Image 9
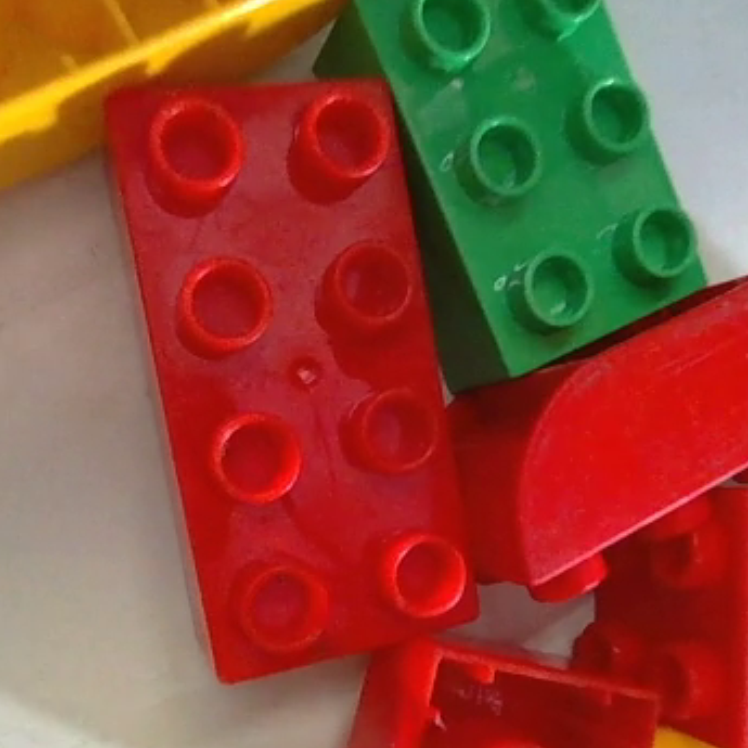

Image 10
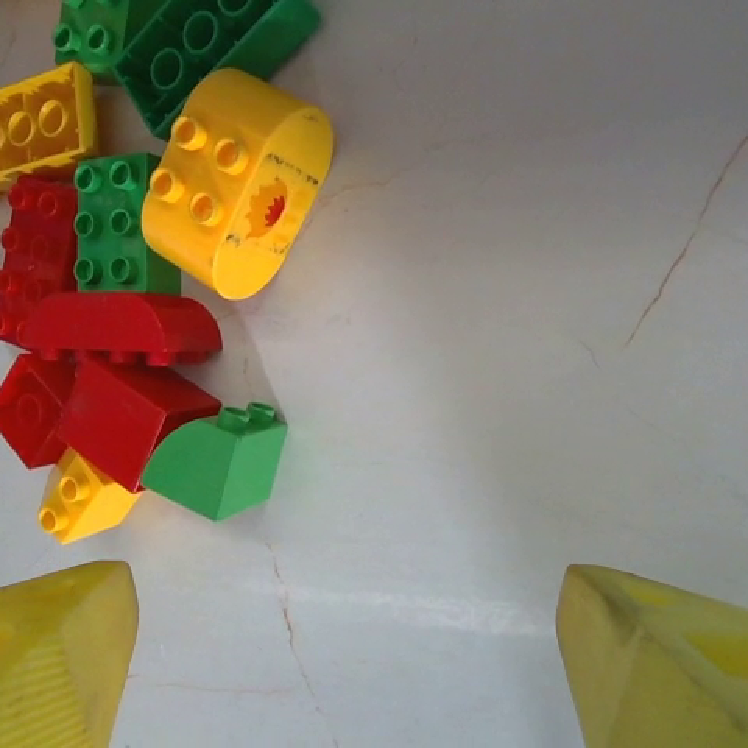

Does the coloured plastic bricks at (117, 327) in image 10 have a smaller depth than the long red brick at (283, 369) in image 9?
No

